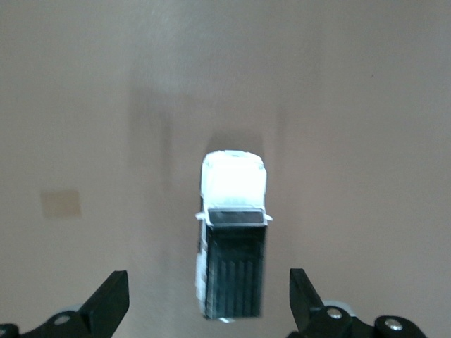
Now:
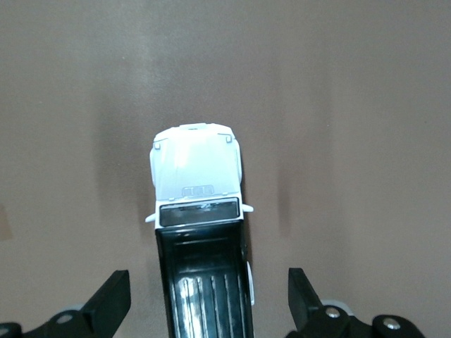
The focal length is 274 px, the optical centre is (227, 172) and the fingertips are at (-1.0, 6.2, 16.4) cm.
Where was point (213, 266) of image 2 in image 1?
[243, 255]
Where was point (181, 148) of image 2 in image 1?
[226, 169]
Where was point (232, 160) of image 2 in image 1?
[260, 182]
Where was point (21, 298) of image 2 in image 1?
[80, 266]
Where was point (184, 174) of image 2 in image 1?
[226, 188]
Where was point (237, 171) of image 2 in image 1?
[263, 190]
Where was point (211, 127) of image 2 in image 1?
[247, 156]
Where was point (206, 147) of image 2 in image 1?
[243, 170]
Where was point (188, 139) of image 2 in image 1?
[232, 163]
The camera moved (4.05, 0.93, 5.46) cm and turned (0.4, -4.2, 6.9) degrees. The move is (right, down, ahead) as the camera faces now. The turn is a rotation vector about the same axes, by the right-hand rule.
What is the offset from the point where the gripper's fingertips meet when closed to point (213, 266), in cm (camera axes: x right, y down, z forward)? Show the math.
Match in image 1: (243, 255)
Lens distortion: small
With the camera's turn undone = (243, 255) rotated by (-0.4, 4.2, -6.9) degrees = (273, 254)
Parallax in x = 273 − 213 = 60 px
Pixels from centre = 273 − 227 = 46 px
Depth = (focal length × move right − pixels from centre × move ahead) / parallax = (274 × 4.05 − 46 × 5.46) / 60 = (1109.7 − 251.16) / 60 = 858.54 / 60 = 14.3 cm
Right of the camera = (x − centre x) × depth / focal length = (213 − 227) × 14.3 / 274 = -0.7 cm
Down from the camera = (y − centre y) × depth / focal length = (266 − 172) × 14.3 / 274 = 4.9 cm
From the fingertips = (right, down, depth) − fingertips = (-0.7, 4.9, 14.3) − (-1.0, 6.2, 16.4) = (0.3, -1.3, -2.1) cm
If I closed now, would that point be between the fingertips? maybe
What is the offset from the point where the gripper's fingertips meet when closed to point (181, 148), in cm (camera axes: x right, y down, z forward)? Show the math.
Match in image 1: (226, 169)
Lens distortion: small
With the camera's turn undone = (226, 169) rotated by (-0.4, 4.2, -6.9) degrees = (246, 170)
Parallax in x = 246 − 181 = 65 px
Pixels from centre = 246 − 227 = 19 px
Depth = (focal length × move right − pixels from centre × move ahead) / parallax = (274 × 4.05 − 19 × 5.46) / 65 = (1109.7 − 103.74) / 65 = 1005.96 / 65 = 15.5 cm
Right of the camera = (x − centre x) × depth / focal length = (181 − 227) × 15.5 / 274 = -2.6 cm
Down from the camera = (y − centre y) × depth / focal length = (148 − 172) × 15.5 / 274 = -1.4 cm
From the fingertips = (right, down, depth) − fingertips = (-2.6, -1.4, 15.5) − (-1.0, 6.2, 16.4) = (-1.6, -7.6, -0.9) cm
If I closed now, would that point be between the fingertips? no
